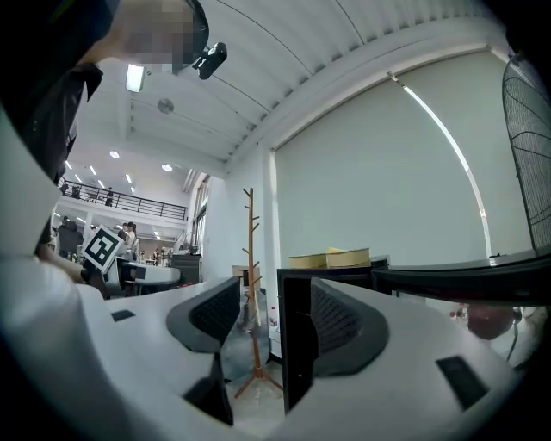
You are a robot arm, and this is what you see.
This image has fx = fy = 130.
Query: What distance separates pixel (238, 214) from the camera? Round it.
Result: Roughly 181cm.
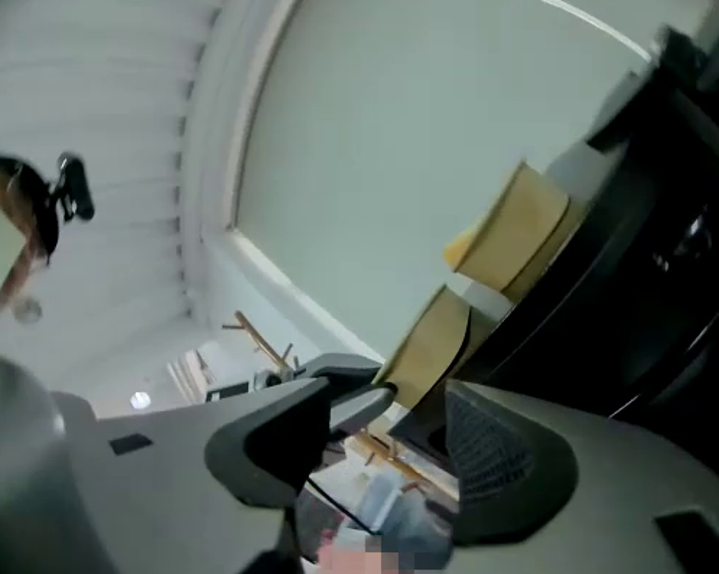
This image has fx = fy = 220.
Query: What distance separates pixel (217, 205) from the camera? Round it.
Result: Roughly 137cm.
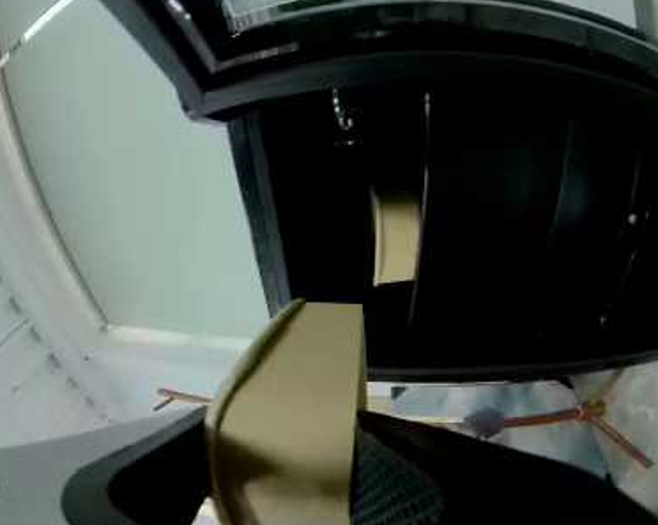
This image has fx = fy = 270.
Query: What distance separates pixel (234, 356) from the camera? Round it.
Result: Roughly 120cm.
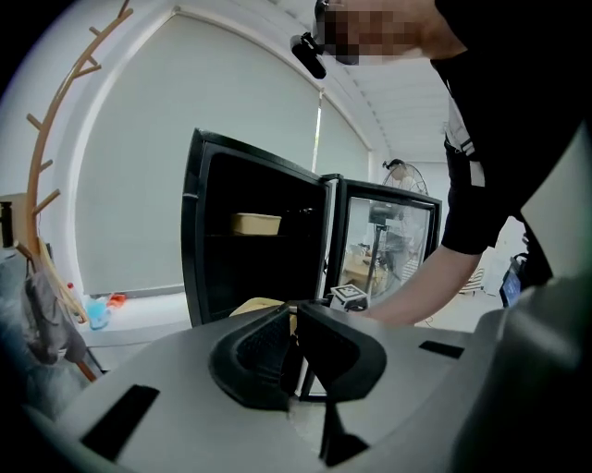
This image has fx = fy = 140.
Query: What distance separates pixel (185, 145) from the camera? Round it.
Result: Roughly 60cm.
